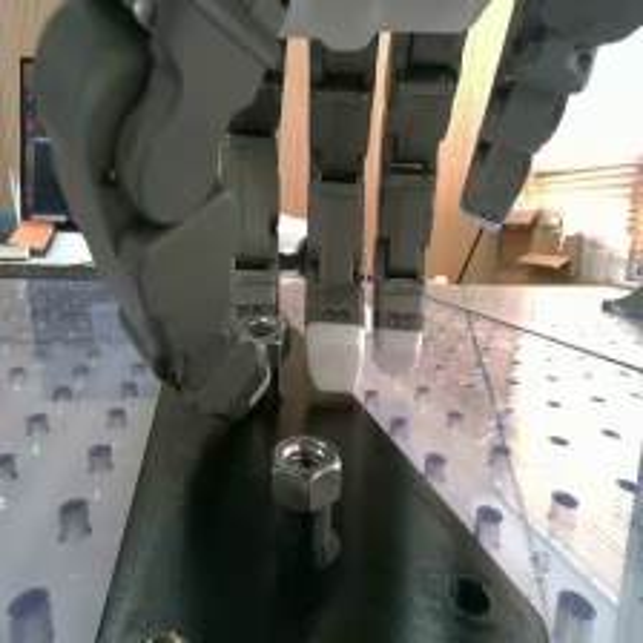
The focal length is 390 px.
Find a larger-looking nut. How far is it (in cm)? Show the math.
Location: (305, 472)
Endpoints: (274, 475), (340, 475)
Size in the image = 340 − 274 = 66 px
Real size ≈ 1.2 cm
Distance = focal length × real size ÷ size in the image = 390 × 1.2 ÷ 66 = 7.1 cm
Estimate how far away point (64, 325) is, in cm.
24.9
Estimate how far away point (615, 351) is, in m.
0.26
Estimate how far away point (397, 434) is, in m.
0.14
